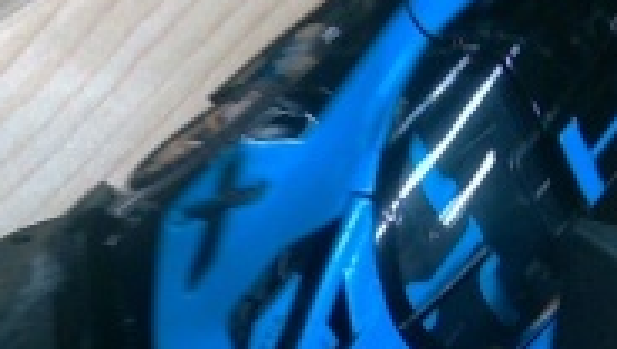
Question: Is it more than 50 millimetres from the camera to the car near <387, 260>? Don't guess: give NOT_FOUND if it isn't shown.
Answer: yes

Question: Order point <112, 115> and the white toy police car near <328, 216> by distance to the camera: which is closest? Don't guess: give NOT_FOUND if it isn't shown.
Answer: NOT_FOUND

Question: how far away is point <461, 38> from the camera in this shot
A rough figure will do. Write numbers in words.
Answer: ninety-three millimetres

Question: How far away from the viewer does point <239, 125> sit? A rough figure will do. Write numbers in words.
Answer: eighty-four millimetres

